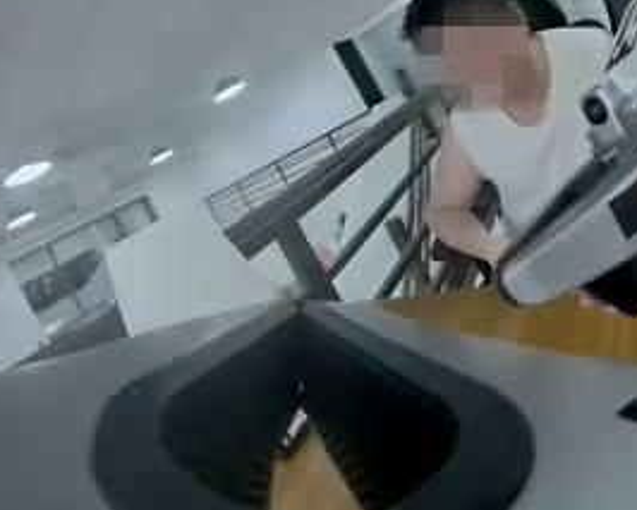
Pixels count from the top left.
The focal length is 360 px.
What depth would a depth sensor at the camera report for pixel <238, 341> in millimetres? Approximately 95 mm.
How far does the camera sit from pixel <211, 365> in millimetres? It's 84 mm away.
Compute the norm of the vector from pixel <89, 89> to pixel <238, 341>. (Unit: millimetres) 4930 mm
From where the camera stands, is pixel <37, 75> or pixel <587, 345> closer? Pixel <587, 345> is closer to the camera.
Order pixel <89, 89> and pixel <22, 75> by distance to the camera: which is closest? Pixel <22, 75> is in front.
